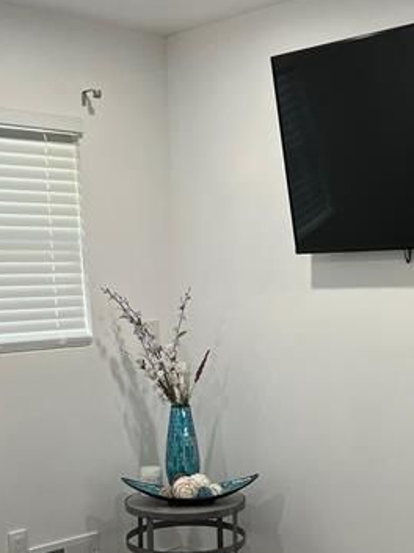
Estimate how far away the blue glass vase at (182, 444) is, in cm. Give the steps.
Endpoints: (172, 405), (172, 484)
Real size ≈ 32.7 cm
Size in pixels = 484 - 405 = 79 px
Focal length ≈ 950 px
Depth = focal length × real size / size in pixels = 950 × 32.7 / 79 = 393.2 cm
